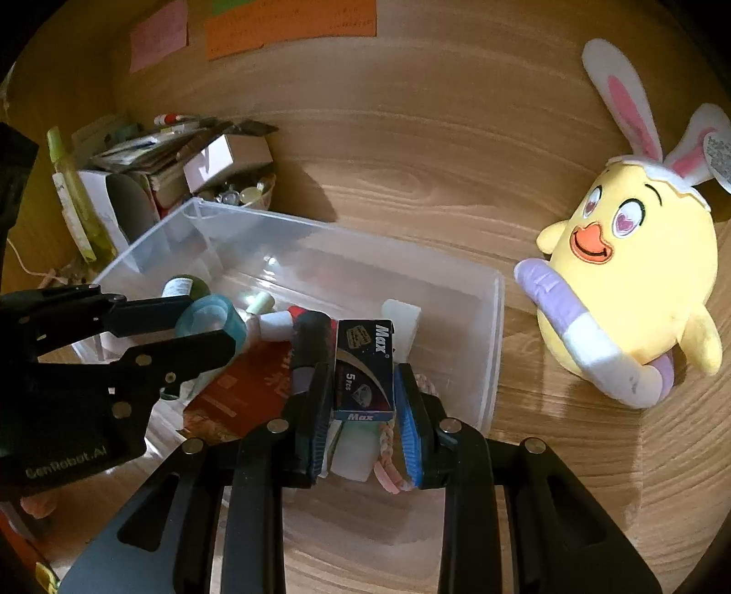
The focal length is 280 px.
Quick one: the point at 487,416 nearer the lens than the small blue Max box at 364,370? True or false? True.
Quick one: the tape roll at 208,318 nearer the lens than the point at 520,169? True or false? True.
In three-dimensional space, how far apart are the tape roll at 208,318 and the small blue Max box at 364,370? Roughly 8.7 centimetres.
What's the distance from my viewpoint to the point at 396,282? Roughly 18.8 centimetres.
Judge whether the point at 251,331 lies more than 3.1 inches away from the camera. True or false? True.
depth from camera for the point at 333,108 Roughly 22.8 centimetres.
